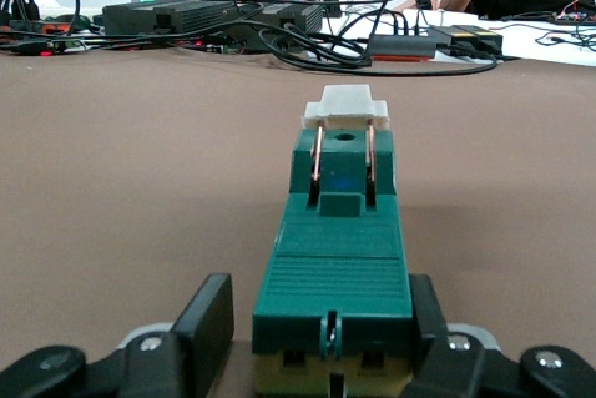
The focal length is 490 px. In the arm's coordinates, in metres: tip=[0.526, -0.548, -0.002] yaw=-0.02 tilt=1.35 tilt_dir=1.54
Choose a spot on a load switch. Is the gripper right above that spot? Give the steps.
Load switch: at (336, 240)
Spot straight below the gripper: (327, 314)
Gap right in the picture ≈ 0.003 m
Gap up in the picture ≈ 0.005 m
Picture right, in the arm's axes = (cos(yaw), sin(yaw)) = (cos(-0.02), sin(-0.02)) = (1.000, -0.020)
Picture up, in the arm's axes = (-sin(yaw), cos(yaw)) = (0.020, 1.000)
Move = gap right × picture right + gap up × picture up = 0.003 × (1.000, -0.020) + 0.005 × (0.020, 1.000) = (0.003, 0.005) m
Target = tip + move = (0.526, -0.548) + (0.003, 0.005) = (0.529, -0.543) m
Distance to move = √(0.003² + 0.005²) = 0.006 m
Lined up (within 0.02 m)? 0.006 < 0.02, so yes
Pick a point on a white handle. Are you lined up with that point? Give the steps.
White handle: at (344, 109)
Spot straight below the gripper: (327, 314)
Gap right in the picture ≈ 0.004 m
Gap up in the picture ≈ 0.074 m
Picture right, in the arm's axes = (cos(yaw), sin(yaw)) = (cos(-0.02), sin(-0.02)) = (1.000, -0.020)
Picture up, in the arm's axes = (-sin(yaw), cos(yaw)) = (0.020, 1.000)
Move = gap right × picture right + gap up × picture up = 0.004 × (1.000, -0.020) + 0.074 × (0.020, 1.000) = (0.005, 0.074) m
Target = tip + move = (0.526, -0.548) + (0.005, 0.074) = (0.531, -0.474) m
Distance to move = √(0.005² + 0.074²) = 0.074 m
Lined up (within 0.02 m)? 0.074 ≥ 0.02, so no
